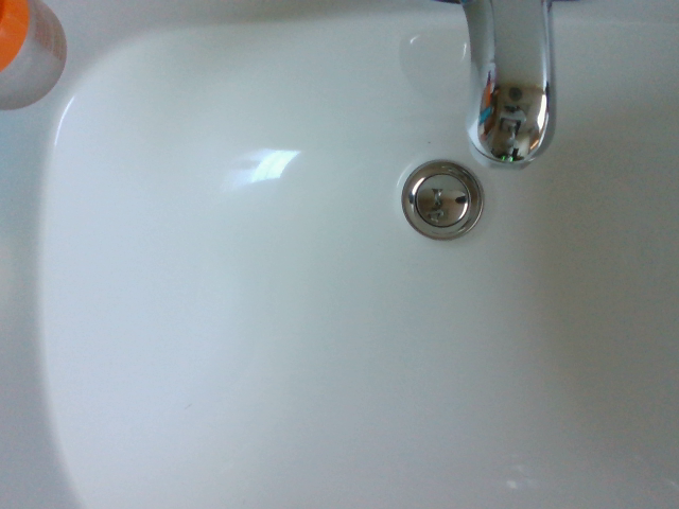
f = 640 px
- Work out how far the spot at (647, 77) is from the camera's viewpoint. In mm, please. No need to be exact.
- About 295mm from the camera.
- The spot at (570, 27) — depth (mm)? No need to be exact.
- I'd say 295mm.
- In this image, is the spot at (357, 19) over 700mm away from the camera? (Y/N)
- N.
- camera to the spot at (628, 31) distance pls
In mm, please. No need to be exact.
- Depth: 297mm.
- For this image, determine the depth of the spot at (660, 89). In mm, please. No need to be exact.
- It's roughly 295mm from the lens.
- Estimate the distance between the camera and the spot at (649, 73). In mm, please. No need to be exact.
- Somewhere near 294mm.
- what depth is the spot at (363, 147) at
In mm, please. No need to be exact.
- I'd estimate 297mm.
